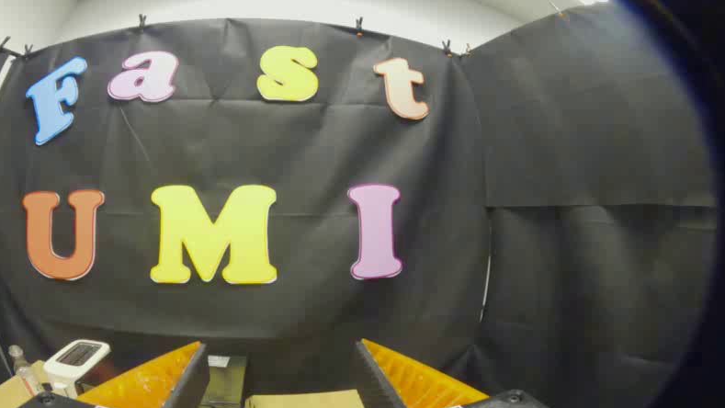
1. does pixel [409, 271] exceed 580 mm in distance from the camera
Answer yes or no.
Yes.
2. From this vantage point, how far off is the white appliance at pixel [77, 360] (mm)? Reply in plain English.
Looking through the camera, the white appliance at pixel [77, 360] is about 340 mm away.
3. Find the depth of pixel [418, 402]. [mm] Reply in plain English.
The estimated depth of pixel [418, 402] from the camera is 84 mm.
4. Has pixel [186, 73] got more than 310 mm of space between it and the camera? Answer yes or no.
Yes.
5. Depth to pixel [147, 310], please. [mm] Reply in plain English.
From the lens, pixel [147, 310] is about 595 mm away.
